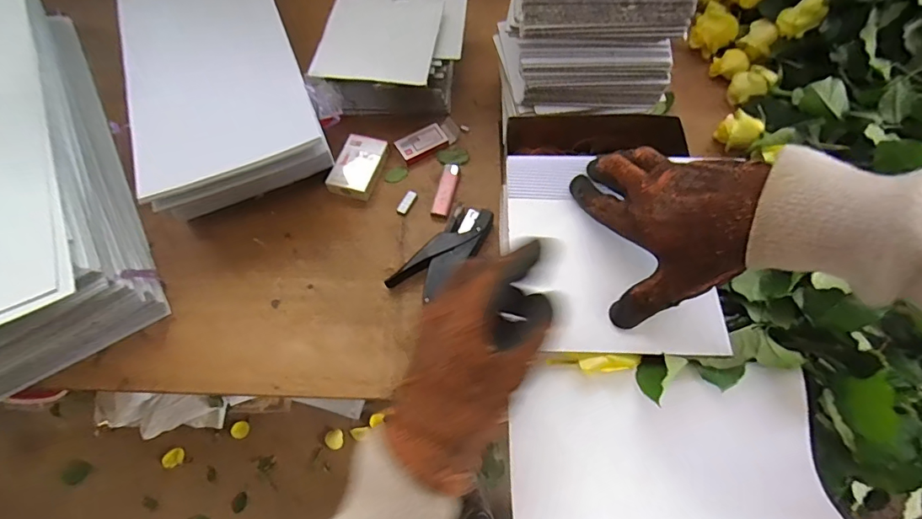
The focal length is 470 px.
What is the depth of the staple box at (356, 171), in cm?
63.5
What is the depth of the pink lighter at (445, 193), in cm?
61.8
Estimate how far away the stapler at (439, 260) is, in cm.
56.6
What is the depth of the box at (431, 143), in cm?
65.6
